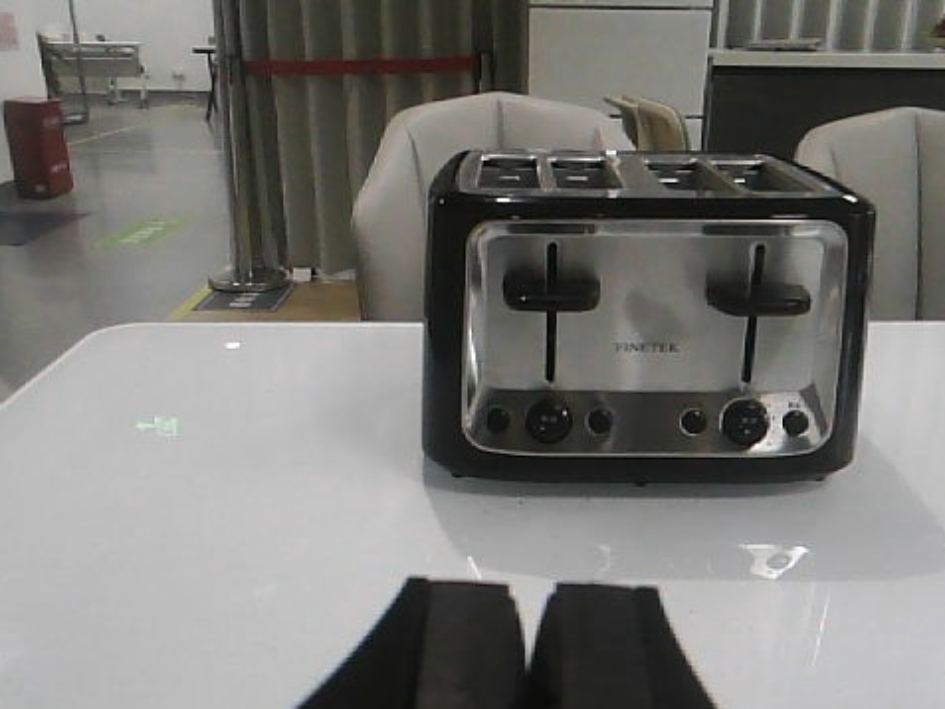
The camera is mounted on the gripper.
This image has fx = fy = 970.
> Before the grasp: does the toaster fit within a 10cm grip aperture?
No.
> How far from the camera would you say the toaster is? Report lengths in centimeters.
The toaster sits 55cm from the camera.
